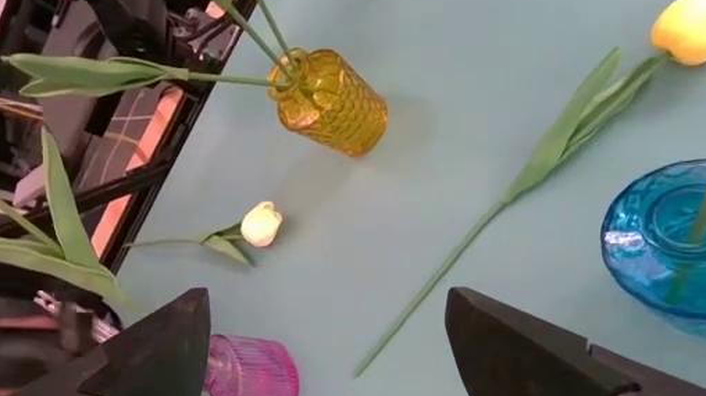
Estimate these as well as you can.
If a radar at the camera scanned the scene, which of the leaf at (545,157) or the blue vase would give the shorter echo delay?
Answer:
the blue vase
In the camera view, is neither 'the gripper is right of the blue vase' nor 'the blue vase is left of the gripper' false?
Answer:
no
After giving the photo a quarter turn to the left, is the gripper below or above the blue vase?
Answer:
below
